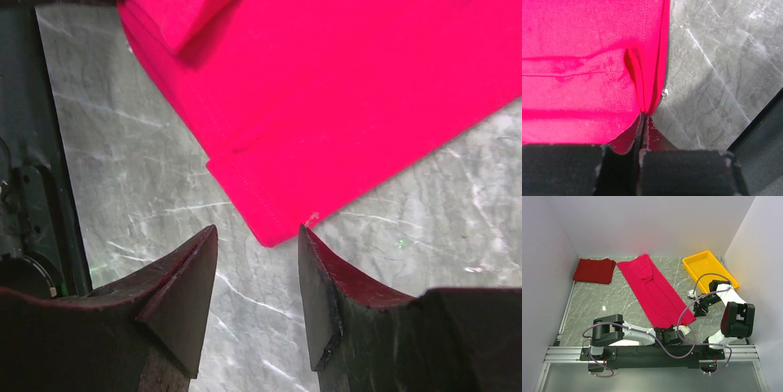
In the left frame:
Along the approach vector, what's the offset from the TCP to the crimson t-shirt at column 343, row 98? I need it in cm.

roughly 8.2 cm

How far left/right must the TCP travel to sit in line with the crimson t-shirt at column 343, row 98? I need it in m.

right 0.049 m

